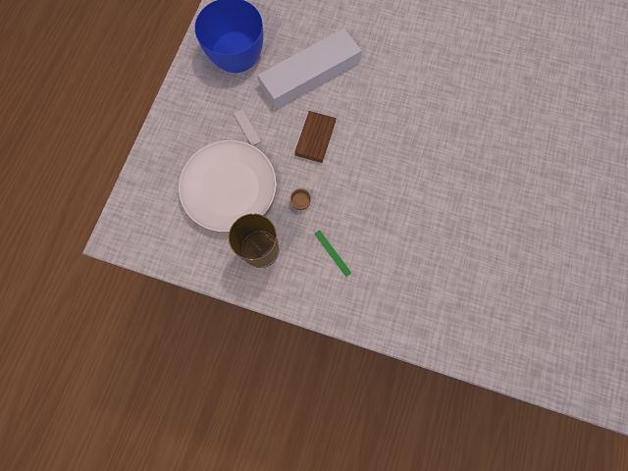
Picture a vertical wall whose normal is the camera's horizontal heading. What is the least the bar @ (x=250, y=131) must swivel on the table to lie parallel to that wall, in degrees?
61°
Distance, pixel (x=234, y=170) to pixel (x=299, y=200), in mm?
112 millimetres
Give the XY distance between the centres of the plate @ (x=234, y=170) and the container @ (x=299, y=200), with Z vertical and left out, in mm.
109 millimetres
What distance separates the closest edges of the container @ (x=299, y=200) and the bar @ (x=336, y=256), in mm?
38 millimetres
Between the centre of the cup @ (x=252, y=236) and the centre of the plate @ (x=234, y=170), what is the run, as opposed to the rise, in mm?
108 millimetres
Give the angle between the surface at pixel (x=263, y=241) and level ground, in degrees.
0°
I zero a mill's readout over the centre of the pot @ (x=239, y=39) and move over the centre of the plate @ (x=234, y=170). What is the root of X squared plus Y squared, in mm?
237 millimetres
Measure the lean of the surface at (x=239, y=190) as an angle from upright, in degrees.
90°
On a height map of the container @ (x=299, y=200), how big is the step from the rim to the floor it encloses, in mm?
9 millimetres
